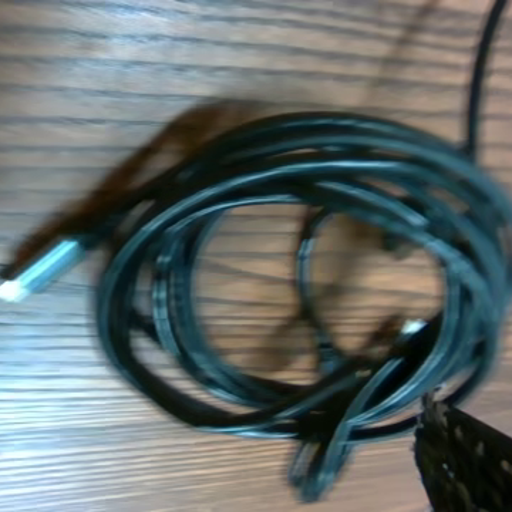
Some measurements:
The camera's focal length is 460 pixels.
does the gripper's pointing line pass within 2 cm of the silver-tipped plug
No.
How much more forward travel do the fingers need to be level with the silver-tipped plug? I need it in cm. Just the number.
5.2
